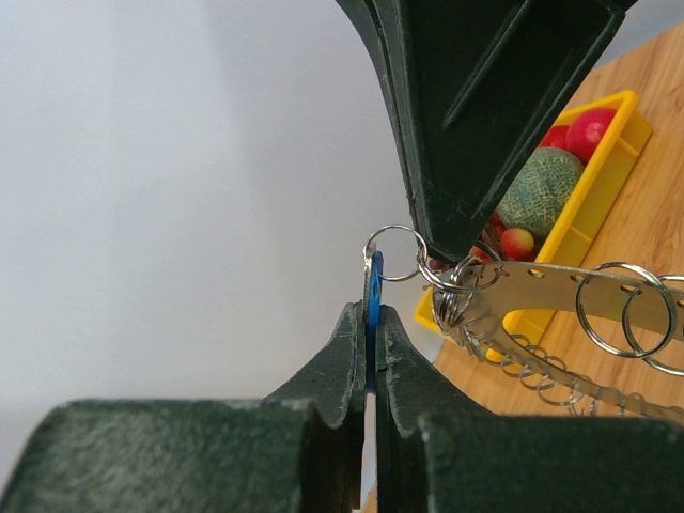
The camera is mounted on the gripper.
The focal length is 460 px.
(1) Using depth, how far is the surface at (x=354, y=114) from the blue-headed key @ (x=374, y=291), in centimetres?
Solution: 66.0
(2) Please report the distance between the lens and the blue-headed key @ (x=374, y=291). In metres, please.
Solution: 0.134
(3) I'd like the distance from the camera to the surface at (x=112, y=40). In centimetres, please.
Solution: 67.1
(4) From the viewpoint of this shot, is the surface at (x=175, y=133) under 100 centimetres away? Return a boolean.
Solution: True
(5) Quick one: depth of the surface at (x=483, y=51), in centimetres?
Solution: 12.5
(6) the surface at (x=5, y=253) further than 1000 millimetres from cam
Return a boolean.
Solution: False
